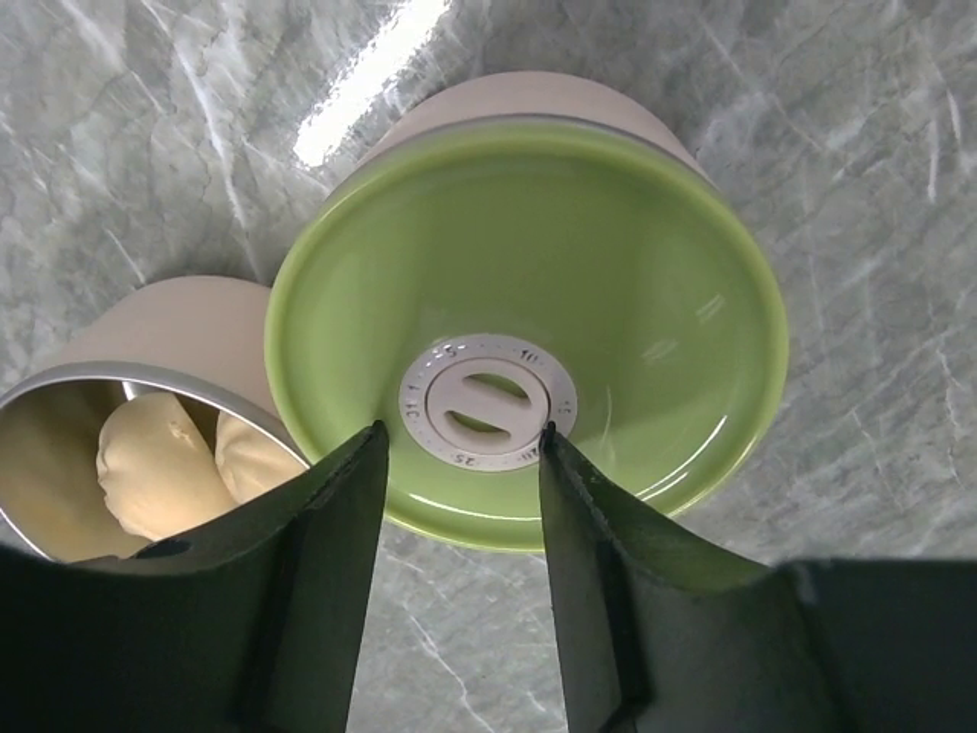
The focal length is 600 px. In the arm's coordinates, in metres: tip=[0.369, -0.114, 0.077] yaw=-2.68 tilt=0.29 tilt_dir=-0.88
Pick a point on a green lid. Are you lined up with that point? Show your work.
Green lid: at (557, 235)
Going straight down, the gripper lands at: (462, 441)
Gap right in the image ≈ 0.020 m
Gap up in the image ≈ 0.056 m
Image right, in the arm's axes = (cos(yaw), sin(yaw)) = (cos(-2.68), sin(-2.68)) = (-0.895, -0.445)
Image up, in the arm's axes = (-sin(yaw), cos(yaw)) = (0.445, -0.895)
Move = gap right * image right + gap up * image up = 0.020 * (-0.895, -0.445) + 0.056 * (0.445, -0.895) = (0.007, -0.059) m
Target = tip + move = (0.369, -0.114) + (0.007, -0.059) = (0.376, -0.173) m
Distance to move = sqrt(0.007^2 + (-0.059)^2) = 0.059 m
Lined up (within 0.02 m)? 0.059 >= 0.02, so no
